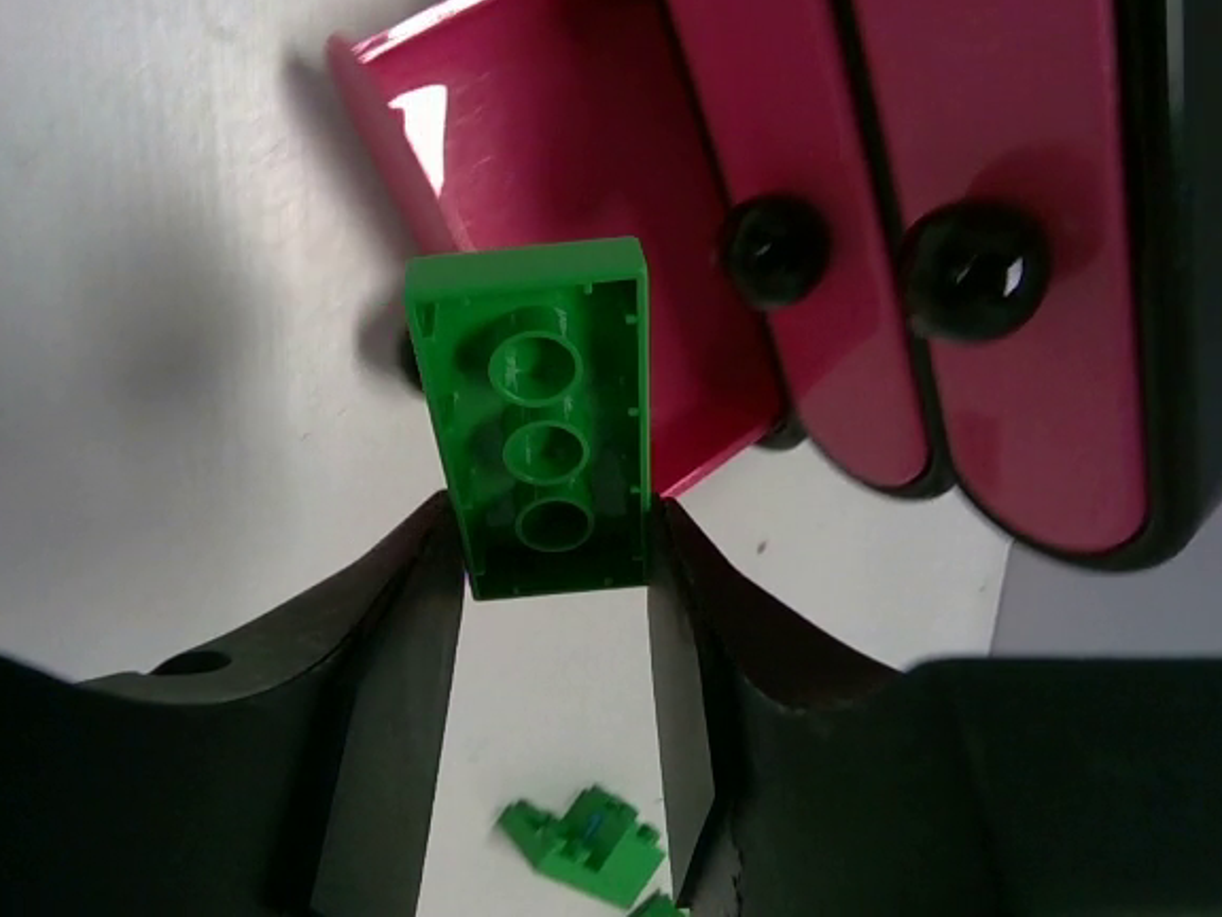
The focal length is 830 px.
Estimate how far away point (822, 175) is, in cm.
20.5
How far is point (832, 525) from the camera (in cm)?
41.3
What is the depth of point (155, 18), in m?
0.211
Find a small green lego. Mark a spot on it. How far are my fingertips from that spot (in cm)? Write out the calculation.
Where the fingertips would meet: at (557, 512), depth ≈ 14.9 cm
Small green lego: at (599, 848), depth ≈ 33.9 cm
Forward = object depth − fingertip depth = 33.9 − 14.9 = 19.0 cm
Right of the fingertips ≈ 0.9 cm
Down from the fingertips ≈ 15.9 cm
Distance = √(forward² + right² + down²) = √(19.0² + 0.9² + 15.9²) = 24.8 cm
